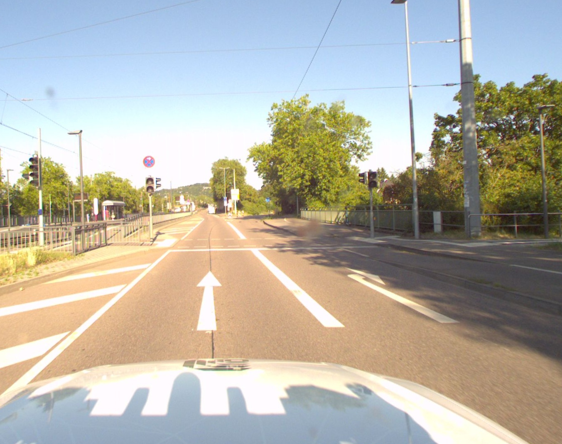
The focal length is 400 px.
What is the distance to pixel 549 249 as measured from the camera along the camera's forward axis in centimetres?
1205

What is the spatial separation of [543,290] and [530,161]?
56.2 ft

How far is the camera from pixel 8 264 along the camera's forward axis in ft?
28.5

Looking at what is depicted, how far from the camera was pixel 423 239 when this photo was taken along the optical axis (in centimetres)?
1674

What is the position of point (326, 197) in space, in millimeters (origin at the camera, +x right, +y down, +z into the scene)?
(4570, -2692, 46395)

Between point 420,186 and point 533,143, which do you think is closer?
point 420,186

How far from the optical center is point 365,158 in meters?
47.0

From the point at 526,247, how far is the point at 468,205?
12.6ft

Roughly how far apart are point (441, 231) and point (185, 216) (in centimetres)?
5015

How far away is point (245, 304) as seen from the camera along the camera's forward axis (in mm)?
6560

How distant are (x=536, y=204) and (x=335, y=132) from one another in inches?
1305

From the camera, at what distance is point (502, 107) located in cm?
2397

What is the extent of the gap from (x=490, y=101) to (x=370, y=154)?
18.4 meters

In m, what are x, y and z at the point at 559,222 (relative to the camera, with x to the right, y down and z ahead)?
(9.68, -0.04, 16.44)

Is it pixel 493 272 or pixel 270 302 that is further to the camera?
pixel 493 272

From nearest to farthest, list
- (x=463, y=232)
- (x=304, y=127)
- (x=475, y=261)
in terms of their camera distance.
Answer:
(x=475, y=261) → (x=463, y=232) → (x=304, y=127)

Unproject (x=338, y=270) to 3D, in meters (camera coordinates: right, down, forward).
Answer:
(1.28, 1.15, 10.20)

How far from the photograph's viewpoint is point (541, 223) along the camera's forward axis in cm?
1691

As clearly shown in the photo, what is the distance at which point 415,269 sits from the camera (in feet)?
33.9

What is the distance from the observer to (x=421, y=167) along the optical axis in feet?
71.5

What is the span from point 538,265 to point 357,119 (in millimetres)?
37949

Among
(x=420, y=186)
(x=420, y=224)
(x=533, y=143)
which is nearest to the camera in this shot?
(x=420, y=224)

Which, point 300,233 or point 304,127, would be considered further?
point 304,127
